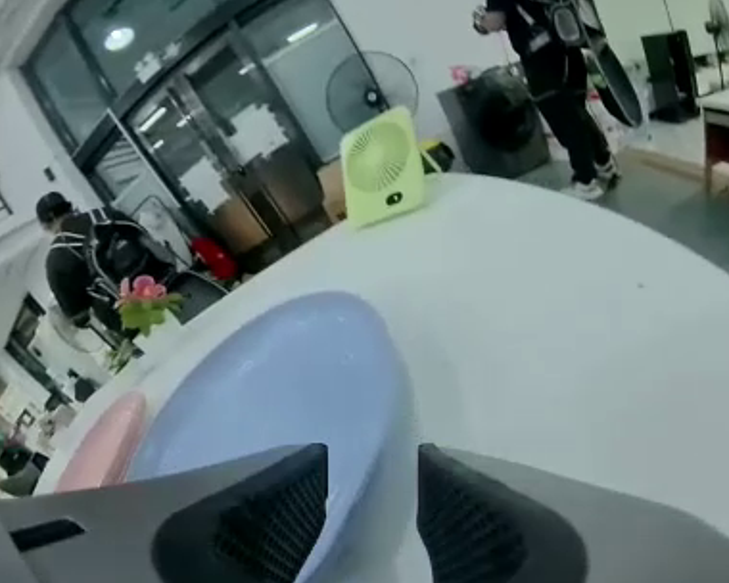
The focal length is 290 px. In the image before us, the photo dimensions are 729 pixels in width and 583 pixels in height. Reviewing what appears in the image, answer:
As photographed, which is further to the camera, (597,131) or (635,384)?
(597,131)

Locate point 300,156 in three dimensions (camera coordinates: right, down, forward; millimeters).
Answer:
(-784, -1658, 3369)

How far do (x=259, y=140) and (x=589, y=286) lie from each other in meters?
3.84

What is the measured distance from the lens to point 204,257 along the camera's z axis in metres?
3.40

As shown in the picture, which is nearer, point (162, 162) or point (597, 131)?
point (597, 131)

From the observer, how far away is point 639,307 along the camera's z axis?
0.14 metres

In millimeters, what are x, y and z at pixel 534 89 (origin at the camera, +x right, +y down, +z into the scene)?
(900, -1100, 1265)

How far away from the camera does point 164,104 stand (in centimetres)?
286.9

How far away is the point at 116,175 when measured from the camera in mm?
3293

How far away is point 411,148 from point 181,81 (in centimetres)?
399.5

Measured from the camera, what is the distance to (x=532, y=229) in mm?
250

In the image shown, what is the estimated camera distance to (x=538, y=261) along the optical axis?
21.4 centimetres

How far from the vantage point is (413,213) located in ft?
1.39

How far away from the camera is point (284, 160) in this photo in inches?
133.06

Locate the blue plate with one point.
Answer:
(263, 403)

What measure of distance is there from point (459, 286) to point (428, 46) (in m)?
3.50

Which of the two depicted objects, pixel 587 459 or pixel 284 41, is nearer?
pixel 587 459

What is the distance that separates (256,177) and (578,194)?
3415 millimetres
